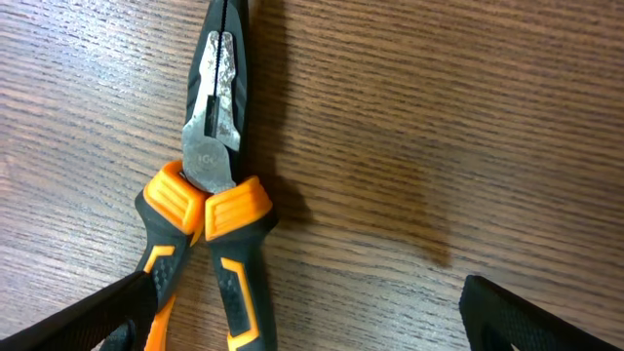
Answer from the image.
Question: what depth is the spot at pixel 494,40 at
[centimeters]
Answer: 9.2 cm

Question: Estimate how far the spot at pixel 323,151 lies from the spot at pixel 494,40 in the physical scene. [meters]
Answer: 0.060 m

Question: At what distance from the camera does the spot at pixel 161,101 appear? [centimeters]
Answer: 10.5 cm

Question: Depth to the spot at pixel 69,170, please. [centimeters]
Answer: 11.3 cm

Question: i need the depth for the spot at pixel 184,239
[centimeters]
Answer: 9.4 cm

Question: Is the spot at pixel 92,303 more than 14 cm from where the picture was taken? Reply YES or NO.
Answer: NO

